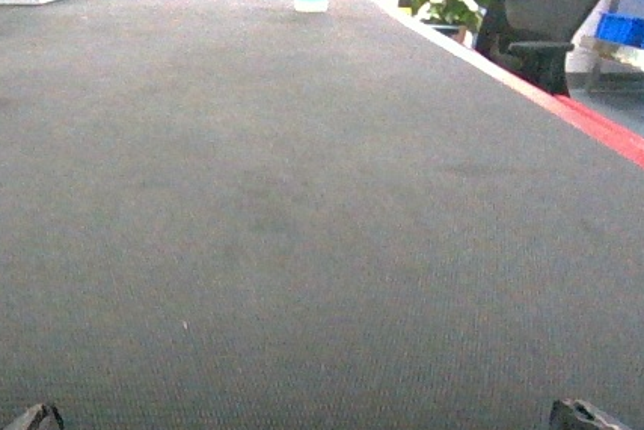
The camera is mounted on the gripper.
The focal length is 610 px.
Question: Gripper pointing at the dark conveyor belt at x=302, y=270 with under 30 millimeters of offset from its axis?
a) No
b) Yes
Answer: a) No

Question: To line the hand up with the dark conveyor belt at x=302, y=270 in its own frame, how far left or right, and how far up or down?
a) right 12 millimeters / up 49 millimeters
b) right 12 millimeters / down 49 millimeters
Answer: b) right 12 millimeters / down 49 millimeters

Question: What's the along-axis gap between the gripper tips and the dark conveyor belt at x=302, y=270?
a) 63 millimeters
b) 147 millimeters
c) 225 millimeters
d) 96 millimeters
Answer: b) 147 millimeters

